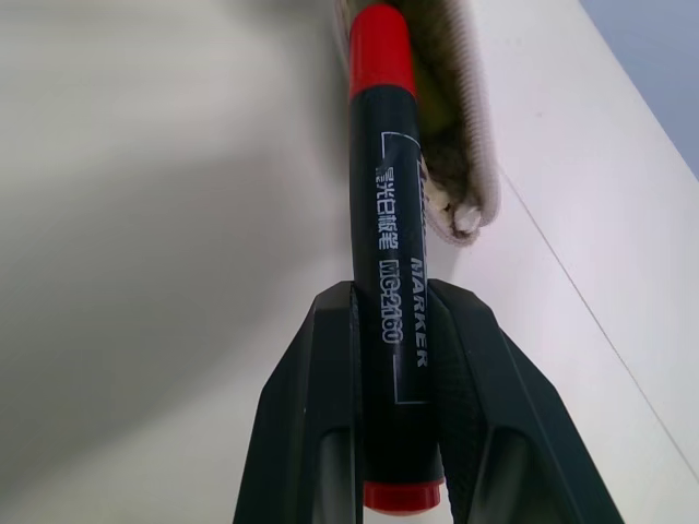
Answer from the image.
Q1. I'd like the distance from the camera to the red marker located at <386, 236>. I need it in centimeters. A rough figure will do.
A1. 9 cm.

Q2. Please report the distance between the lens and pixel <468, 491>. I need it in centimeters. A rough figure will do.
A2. 7 cm.

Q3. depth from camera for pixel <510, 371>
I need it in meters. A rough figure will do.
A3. 0.06 m.

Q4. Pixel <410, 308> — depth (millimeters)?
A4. 83 mm.

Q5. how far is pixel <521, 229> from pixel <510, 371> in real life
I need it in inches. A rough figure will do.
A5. 9 in.

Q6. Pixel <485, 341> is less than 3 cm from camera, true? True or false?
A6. False.

